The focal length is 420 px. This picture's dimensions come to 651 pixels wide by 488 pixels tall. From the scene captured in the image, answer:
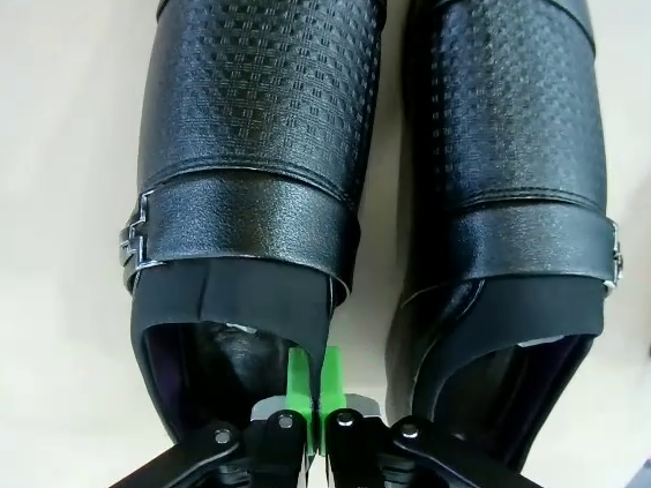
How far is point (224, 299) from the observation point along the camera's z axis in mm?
100

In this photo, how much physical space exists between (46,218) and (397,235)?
182 millimetres

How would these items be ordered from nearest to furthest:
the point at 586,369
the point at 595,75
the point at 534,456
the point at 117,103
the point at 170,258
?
1. the point at 170,258
2. the point at 595,75
3. the point at 117,103
4. the point at 586,369
5. the point at 534,456

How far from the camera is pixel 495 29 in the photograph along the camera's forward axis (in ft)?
0.393

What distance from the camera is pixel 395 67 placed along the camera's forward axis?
0.169 meters

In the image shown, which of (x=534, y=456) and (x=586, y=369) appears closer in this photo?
(x=586, y=369)

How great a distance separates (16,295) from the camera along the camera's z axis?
204 millimetres

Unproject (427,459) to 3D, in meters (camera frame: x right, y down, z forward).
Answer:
(0.024, 0.049, 0.085)

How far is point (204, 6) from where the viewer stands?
0.109m

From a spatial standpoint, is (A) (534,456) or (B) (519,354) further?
(A) (534,456)

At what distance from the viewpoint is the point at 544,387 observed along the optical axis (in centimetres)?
15.5

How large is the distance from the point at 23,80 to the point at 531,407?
0.283 meters

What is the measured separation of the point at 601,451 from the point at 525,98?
1.217ft

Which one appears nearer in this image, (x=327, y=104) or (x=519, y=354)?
(x=327, y=104)

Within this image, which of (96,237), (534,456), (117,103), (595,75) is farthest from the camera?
(534,456)

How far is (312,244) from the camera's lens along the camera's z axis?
0.357 ft

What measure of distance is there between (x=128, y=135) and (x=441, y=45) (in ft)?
0.455

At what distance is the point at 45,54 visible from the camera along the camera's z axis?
0.153 m

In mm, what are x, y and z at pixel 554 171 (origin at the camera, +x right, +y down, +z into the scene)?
(71, -23, 116)

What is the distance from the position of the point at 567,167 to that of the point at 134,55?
0.578ft

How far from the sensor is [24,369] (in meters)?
0.229

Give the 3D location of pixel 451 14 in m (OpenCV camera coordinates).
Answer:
(0.044, -0.080, 0.126)
